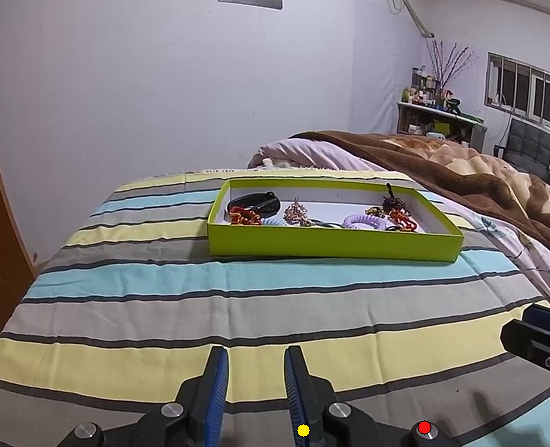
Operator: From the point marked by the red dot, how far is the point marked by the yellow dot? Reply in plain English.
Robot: A straight line from the point marked by the red dot to the point marked by the yellow dot would be 3.6 centimetres long.
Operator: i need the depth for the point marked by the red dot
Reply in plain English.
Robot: The point marked by the red dot lies at roughly 5.8 centimetres from the camera.
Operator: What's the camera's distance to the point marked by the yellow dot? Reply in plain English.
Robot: The distance between the lens and the point marked by the yellow dot is 6.6 centimetres.
